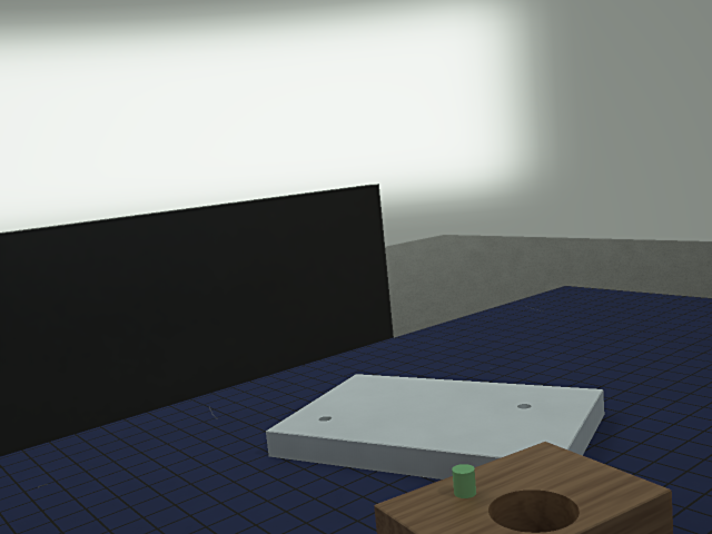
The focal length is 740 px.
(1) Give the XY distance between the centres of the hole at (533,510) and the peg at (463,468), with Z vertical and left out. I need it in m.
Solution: 0.028
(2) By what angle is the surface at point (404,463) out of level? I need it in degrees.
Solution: 90
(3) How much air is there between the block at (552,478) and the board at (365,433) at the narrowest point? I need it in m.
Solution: 0.014
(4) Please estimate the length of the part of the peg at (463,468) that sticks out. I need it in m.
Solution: 0.010
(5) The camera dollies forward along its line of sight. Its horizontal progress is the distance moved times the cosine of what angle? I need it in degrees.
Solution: 8
